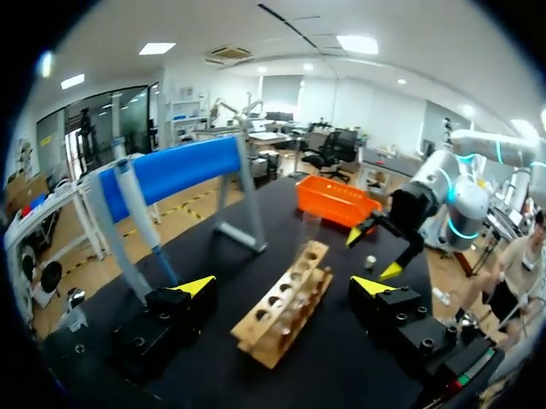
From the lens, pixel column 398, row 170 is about 1.55m away.
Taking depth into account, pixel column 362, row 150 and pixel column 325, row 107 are 3.15m apart.
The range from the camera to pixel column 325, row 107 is 4.55m.
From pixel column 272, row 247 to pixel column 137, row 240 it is 1.70m.
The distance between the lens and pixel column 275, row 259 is 0.43m.
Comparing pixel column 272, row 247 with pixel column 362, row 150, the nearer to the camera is pixel column 272, row 247.
